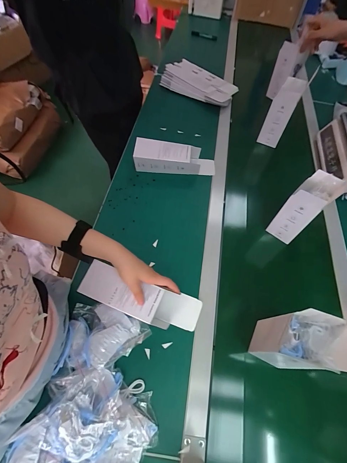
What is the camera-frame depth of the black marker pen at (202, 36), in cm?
120.3
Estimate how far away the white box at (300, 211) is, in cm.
57.0
